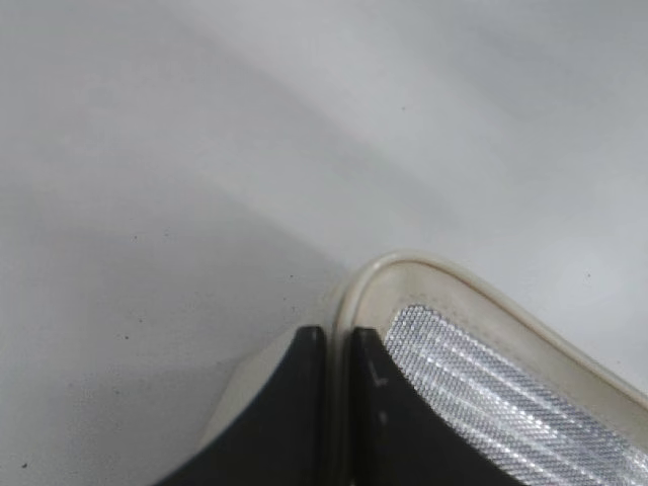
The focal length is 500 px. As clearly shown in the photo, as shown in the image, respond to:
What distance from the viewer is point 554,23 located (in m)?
0.389

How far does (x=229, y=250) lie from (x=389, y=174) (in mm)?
109

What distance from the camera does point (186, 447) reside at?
225 millimetres

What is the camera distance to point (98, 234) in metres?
0.240

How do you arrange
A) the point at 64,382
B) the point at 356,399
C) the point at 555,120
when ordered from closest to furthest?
1. the point at 356,399
2. the point at 64,382
3. the point at 555,120

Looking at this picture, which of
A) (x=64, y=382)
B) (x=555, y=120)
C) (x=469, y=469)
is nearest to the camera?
(x=469, y=469)

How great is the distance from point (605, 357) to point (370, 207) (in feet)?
0.574

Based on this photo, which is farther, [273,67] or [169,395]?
[273,67]

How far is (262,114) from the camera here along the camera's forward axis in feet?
0.941

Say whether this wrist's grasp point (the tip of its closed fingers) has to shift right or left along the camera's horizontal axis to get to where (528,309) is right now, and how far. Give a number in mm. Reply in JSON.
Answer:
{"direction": "right", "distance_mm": 121}

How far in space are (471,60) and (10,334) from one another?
1.043 ft

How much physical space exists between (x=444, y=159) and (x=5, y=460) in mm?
273

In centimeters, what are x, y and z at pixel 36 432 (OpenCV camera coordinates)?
(-11.9, 8.6, 20.9)

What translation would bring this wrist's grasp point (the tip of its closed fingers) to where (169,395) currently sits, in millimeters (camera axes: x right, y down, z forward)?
(-73, 45, 108)

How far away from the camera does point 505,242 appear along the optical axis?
31.3 cm

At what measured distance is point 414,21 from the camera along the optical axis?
13.56 inches

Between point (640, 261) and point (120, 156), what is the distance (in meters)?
0.336

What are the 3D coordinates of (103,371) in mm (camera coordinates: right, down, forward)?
(-98, 64, 224)

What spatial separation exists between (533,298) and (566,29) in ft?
0.732

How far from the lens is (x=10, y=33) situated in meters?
0.255

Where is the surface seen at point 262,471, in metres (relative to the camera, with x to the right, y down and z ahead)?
(-0.008, 0.031, 0.064)

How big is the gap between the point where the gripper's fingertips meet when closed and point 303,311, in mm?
141

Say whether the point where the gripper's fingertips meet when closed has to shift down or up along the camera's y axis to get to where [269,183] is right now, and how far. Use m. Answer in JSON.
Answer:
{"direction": "up", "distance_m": 0.055}

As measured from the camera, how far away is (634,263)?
13.42 inches

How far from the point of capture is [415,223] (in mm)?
297

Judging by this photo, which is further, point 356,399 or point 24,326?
point 24,326

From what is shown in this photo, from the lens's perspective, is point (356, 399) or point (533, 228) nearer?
point (356, 399)
